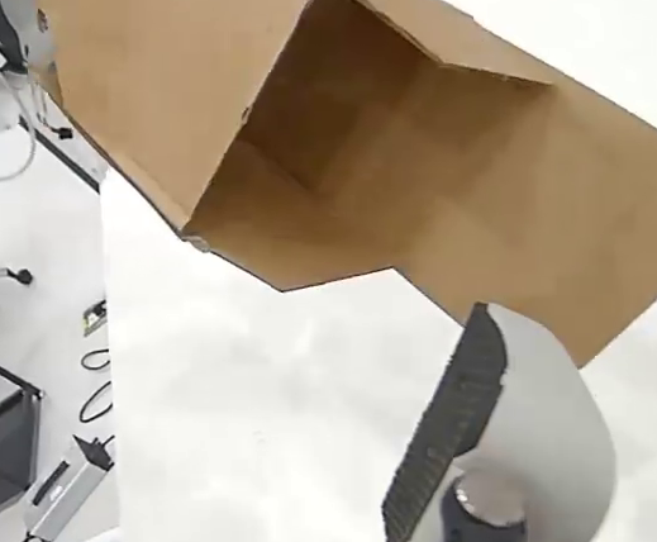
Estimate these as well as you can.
What's the camera depth reading for point x=51, y=512? I need it in millimetres.
Answer: 1367
How much is the distance from point x=238, y=284 to point x=80, y=227? I need it in millimetres.
Answer: 1967
Report the depth value at point x=238, y=284. I need it in millimetres.
Answer: 499
Out of point x=133, y=405 and point x=609, y=398, which one is the farther away?
Answer: point x=133, y=405
